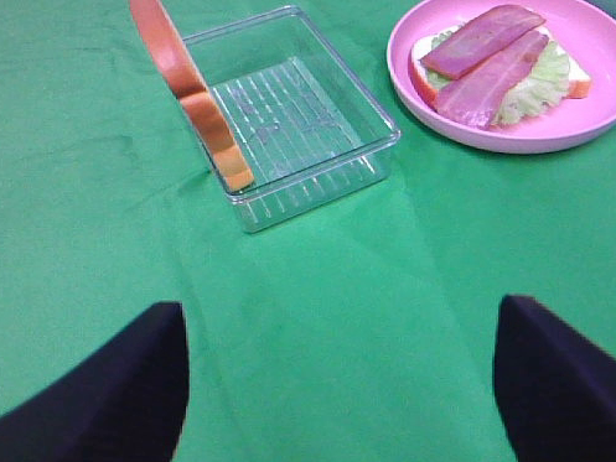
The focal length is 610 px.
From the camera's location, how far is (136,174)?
19.41 inches

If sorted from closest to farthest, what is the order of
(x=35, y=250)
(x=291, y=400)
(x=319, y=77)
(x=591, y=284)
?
(x=291, y=400), (x=591, y=284), (x=35, y=250), (x=319, y=77)

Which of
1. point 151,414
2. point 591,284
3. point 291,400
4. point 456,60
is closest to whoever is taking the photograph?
point 151,414

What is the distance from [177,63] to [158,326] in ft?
0.995

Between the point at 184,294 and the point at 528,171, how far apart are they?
0.888 feet

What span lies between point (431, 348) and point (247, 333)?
0.385ft

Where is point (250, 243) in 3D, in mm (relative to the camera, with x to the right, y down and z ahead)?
(-41, 9, 443)

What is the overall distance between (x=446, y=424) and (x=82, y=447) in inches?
12.24

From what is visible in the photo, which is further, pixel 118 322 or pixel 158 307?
pixel 118 322

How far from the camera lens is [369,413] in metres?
0.365

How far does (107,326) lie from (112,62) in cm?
28.5

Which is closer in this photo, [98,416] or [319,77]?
[98,416]

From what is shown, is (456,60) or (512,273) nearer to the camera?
(512,273)

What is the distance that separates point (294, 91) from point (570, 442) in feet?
1.558

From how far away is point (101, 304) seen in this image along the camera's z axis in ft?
1.392

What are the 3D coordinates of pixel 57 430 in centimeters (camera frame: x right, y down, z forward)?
(-3.0, 2.4, 7.8)

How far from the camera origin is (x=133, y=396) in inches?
3.76

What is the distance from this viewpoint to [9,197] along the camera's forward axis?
0.490 meters

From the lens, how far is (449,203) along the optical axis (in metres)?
0.450

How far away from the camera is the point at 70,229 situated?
0.465 metres

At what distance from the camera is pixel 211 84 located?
549 mm

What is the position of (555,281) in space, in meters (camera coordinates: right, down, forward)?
(0.165, 0.034, 0.405)

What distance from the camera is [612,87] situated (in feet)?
1.624
